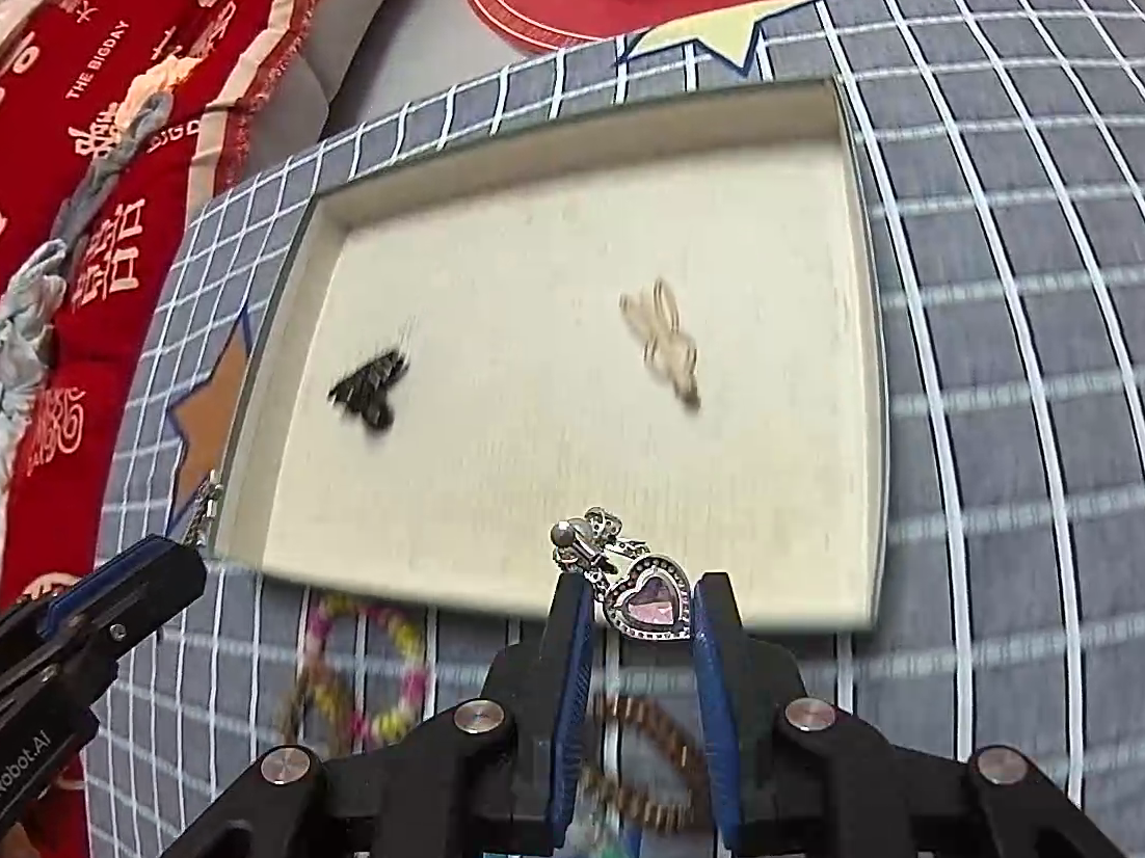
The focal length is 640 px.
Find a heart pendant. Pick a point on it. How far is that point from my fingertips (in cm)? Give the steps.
Where the fingertips would meet: at (643, 612), depth ≈ 12.9 cm
Heart pendant: at (646, 605), depth ≈ 12.7 cm
Forward = object depth − fingertip depth = 12.7 − 12.9 = -0.2 cm
Right of the fingertips ≈ 0.1 cm
Down from the fingertips ≈ -0.2 cm
Distance = √(forward² + right² + down²) = √((-0.2)² + 0.1² + (-0.2)²) = 0.3 cm
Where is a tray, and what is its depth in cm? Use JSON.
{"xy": [497, 258], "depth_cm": 28.7}
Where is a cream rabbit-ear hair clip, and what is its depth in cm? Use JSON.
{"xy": [653, 314], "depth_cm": 24.8}
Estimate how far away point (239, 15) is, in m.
1.030
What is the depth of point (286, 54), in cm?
102.1
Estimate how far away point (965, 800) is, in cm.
6.0
